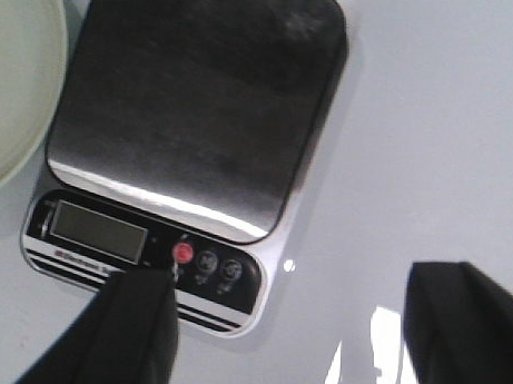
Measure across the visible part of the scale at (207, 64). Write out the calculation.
Real size ≈ 13.8 cm
Edges: (61, 94), (306, 170)
Apparent size = sqrt((306 - 61)^2 + (170 - 94)^2) = 257 px
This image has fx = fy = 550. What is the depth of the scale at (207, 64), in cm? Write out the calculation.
Distance from the camera = focal length * real size / apparent size = 550 * 13.8 / 257 = 29.5 cm
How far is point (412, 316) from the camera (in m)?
0.11
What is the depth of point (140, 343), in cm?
8.9
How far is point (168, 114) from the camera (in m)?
0.29
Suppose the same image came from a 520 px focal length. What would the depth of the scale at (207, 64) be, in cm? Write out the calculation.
Distance from the camera = focal length * real size / apparent size = 520 * 13.8 / 257 = 27.9 cm
